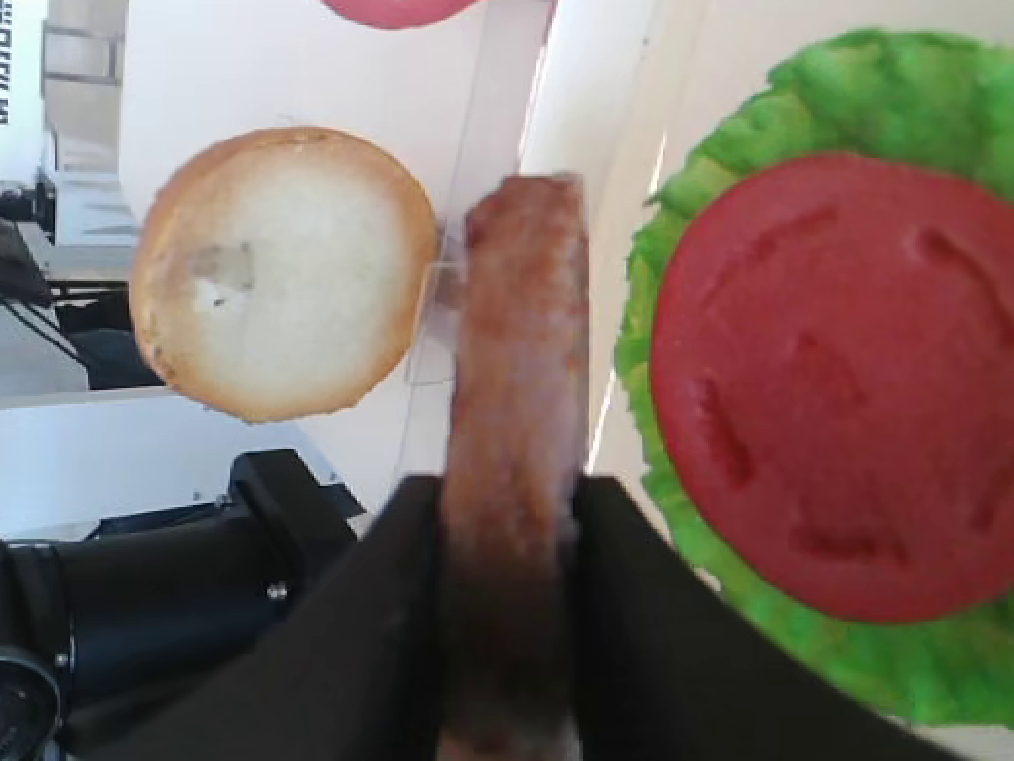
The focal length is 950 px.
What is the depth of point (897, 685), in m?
0.169
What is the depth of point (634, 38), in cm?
24.2
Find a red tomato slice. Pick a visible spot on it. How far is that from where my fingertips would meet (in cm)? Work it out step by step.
Where the fingertips would meet: at (507, 536), depth ≈ 12.2 cm
Red tomato slice: at (880, 377), depth ≈ 16.2 cm
Ahead = object depth - fingertip depth = 16.2 - 12.2 = 4.0 cm
Right of the fingertips ≈ 6.3 cm
Down from the fingertips ≈ -1.9 cm
Straight-line distance = √(ahead² + right² + down²) = √(4.0² + 6.3² + (-1.9)²) = 7.7 cm
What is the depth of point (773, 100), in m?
0.185
